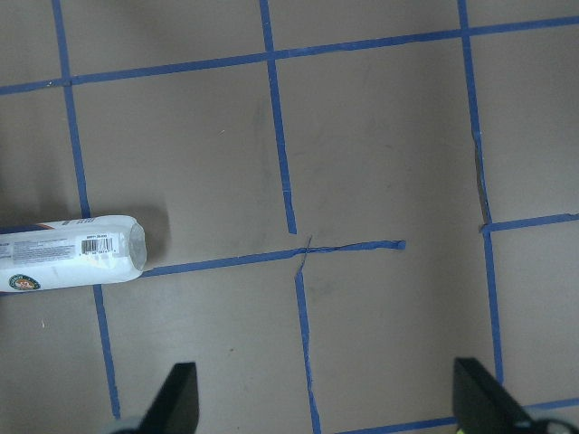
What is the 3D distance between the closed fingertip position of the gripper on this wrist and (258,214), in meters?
0.363

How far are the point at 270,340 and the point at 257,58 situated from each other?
0.345m

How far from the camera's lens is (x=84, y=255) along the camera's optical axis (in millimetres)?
441

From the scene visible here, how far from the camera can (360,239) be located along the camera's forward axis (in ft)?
1.706

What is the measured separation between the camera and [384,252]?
52.2 cm

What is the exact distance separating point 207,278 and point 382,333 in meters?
0.228

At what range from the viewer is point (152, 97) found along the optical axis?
1.645ft

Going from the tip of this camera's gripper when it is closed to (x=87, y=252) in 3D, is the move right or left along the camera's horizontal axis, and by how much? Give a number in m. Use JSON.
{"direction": "left", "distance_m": 0.226}

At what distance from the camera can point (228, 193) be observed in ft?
1.678

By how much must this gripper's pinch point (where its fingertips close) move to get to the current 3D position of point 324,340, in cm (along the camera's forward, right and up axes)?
(36.6, 3.0, -9.5)

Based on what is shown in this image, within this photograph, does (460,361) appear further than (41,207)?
No

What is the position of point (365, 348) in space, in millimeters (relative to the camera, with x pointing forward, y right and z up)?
(528, 95, -164)

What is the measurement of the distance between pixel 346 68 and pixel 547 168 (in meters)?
0.280

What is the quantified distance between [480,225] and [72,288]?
509 millimetres

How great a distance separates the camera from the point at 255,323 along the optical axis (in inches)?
20.55

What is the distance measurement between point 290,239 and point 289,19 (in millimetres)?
264

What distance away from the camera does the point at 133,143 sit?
50.4cm

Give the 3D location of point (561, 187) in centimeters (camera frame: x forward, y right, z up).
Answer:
(52.3, 33.8, 3.9)

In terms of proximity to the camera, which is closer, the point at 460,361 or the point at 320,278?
the point at 460,361

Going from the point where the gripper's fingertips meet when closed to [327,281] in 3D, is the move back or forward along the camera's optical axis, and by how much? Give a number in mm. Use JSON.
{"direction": "forward", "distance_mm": 361}

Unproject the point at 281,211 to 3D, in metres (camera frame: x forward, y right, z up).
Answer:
(0.515, -0.011, 0.009)

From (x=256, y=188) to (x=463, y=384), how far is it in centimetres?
39.9

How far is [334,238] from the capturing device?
519 millimetres

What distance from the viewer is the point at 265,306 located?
1.710 feet

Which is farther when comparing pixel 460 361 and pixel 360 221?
pixel 360 221
